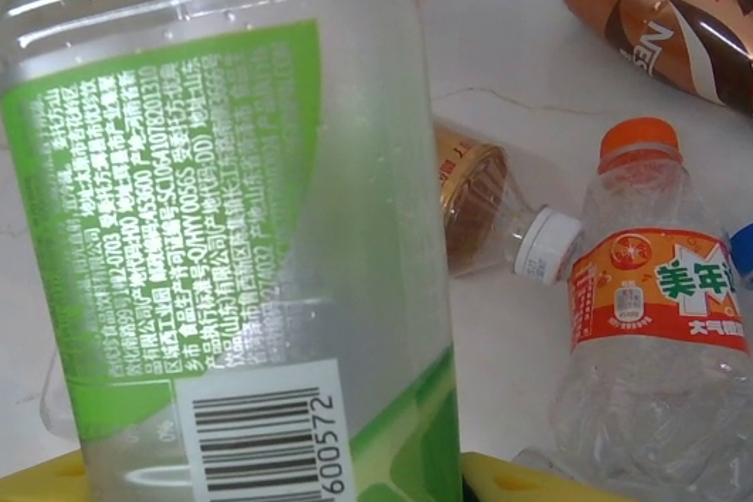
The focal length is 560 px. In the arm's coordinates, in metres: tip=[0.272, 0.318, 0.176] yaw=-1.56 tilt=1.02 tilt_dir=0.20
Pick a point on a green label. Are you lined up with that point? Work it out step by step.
Green label: at (257, 289)
Where the gripper would land if lowered vertically: (304, 474)
Offset right in the image: about 0.010 m (measured parallel to the ground, though from here the point appears left of the landing spot)
Offset up in the image: about 0.009 m
Image right, in the arm's axes = (cos(yaw), sin(yaw)) = (cos(-1.56), sin(-1.56)) = (0.011, -1.000)
Image up, in the arm's axes = (-sin(yaw), cos(yaw)) = (1.000, 0.011)
Move = offset right * image right + offset up * image up = 0.010 * (0.011, -1.000) + 0.009 * (1.000, 0.011) = (0.009, -0.010) m
Goal = tip + move = (0.272, 0.318) + (0.009, -0.010) = (0.281, 0.308) m
Distance to move = sqrt(0.009^2 + (-0.010)^2) = 0.013 m
Lined up (within 0.02 m)? 0.013 < 0.02, so yes
